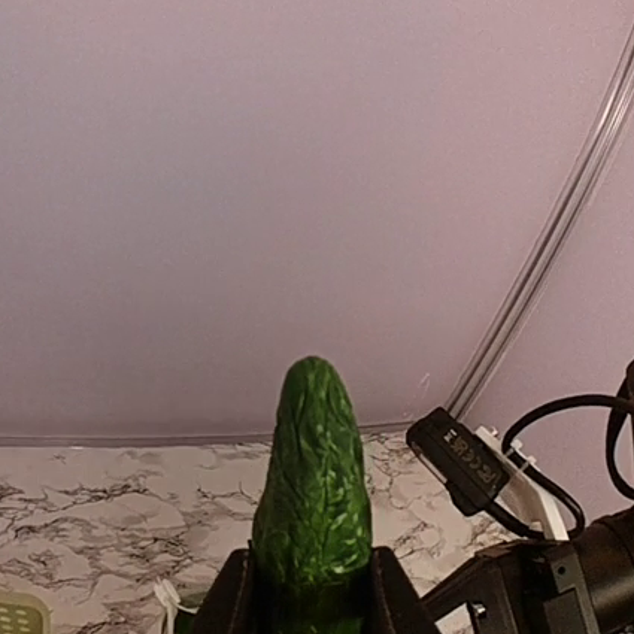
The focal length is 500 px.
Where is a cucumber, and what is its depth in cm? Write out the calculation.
Location: (314, 485)
Edges: (258, 506), (370, 506)
Span in pixels = 370 - 258 = 112 px
Real span ≈ 2.0 cm
Distance = focal length × real span / span in pixels = 500 × 2.0 / 112 = 8.9 cm
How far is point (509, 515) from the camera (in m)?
0.212
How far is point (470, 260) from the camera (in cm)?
68.8
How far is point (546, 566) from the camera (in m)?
0.167
